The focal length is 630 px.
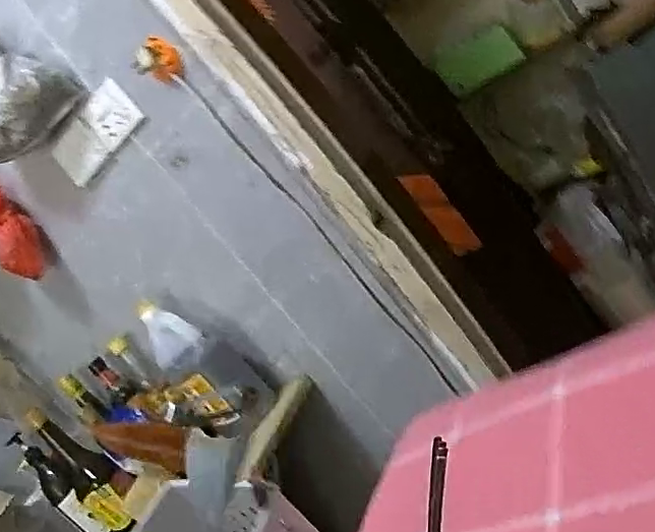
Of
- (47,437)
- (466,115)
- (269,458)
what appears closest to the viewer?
(269,458)

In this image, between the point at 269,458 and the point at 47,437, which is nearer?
the point at 269,458

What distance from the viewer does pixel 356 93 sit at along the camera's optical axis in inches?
62.25

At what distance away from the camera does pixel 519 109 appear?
1961 mm

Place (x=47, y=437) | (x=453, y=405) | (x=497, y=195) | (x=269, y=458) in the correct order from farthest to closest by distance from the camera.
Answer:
(x=497, y=195) → (x=47, y=437) → (x=269, y=458) → (x=453, y=405)

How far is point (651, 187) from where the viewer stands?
1034 mm

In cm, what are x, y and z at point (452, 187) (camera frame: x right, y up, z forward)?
(31.1, 20.8, 159.0)

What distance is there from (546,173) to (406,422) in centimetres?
133.5

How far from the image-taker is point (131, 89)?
34.12 inches

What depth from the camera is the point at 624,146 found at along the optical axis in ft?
3.581

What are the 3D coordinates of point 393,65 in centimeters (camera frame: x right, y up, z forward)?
(15.7, 54.5, 162.3)

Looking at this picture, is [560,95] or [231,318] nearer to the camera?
[231,318]

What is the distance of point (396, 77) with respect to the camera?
1.605 meters

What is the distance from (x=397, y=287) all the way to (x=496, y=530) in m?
0.531

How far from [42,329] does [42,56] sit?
0.517 meters

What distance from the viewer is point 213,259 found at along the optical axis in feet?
3.106

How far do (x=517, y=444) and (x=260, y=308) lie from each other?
0.589 m

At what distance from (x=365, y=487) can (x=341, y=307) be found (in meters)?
0.350

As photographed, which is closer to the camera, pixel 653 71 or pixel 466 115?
pixel 653 71

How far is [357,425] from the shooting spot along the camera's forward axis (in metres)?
0.990

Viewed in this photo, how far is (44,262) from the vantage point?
99.8cm

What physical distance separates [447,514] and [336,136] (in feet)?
1.956

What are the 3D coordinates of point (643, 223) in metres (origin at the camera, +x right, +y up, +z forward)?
(0.911, 0.167, 1.688)
